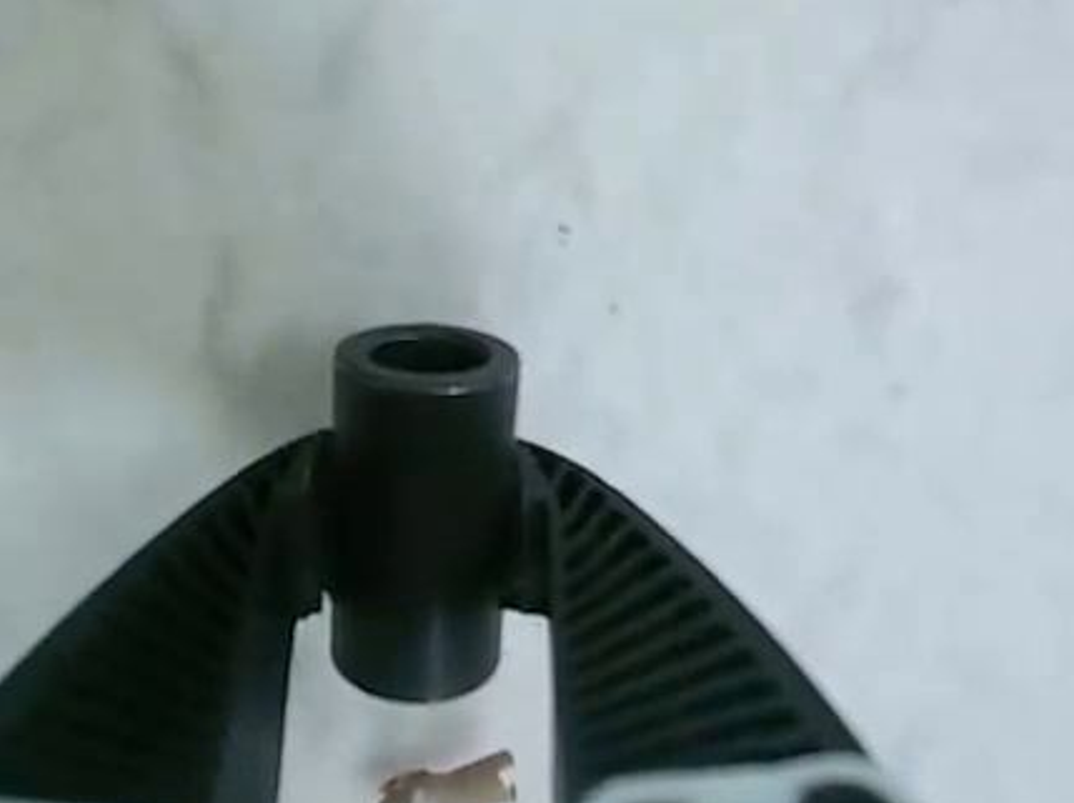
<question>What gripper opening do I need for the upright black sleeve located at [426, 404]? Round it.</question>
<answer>2 cm</answer>
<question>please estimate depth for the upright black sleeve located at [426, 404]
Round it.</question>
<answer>11 cm or so.</answer>
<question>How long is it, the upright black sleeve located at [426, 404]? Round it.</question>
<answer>About 4 cm, I think.</answer>
